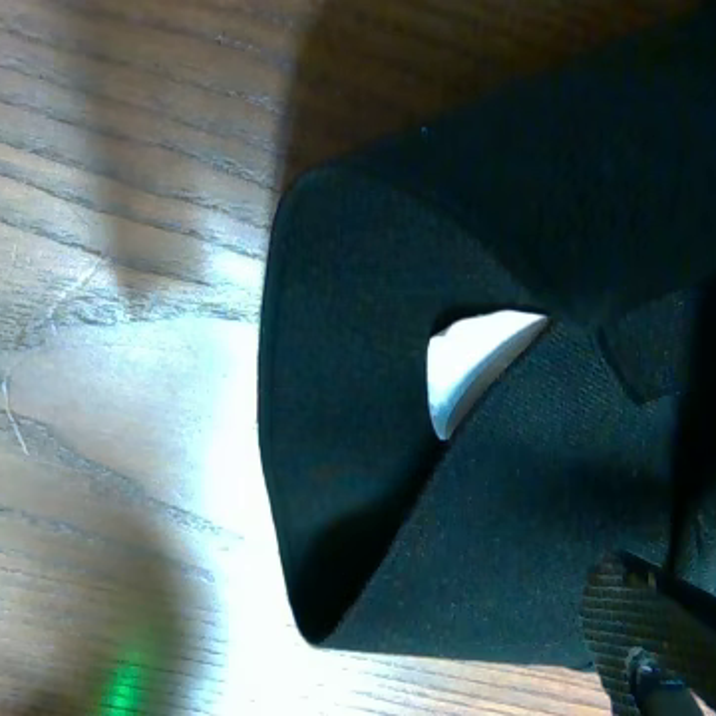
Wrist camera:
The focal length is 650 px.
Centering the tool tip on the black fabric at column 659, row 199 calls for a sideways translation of 58 millimetres right.
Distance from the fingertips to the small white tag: 73 millimetres.
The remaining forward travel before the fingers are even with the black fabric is 27 millimetres.
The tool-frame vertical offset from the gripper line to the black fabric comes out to 51 millimetres up.
